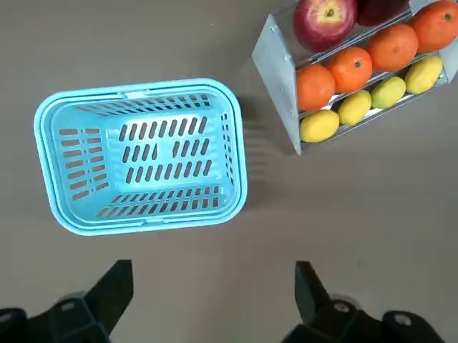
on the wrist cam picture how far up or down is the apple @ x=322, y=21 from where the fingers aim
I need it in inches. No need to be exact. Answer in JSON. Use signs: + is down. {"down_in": -9}
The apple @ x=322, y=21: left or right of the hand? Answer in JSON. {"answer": "right"}
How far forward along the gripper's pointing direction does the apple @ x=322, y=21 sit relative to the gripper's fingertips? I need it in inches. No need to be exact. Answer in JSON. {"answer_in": 9}
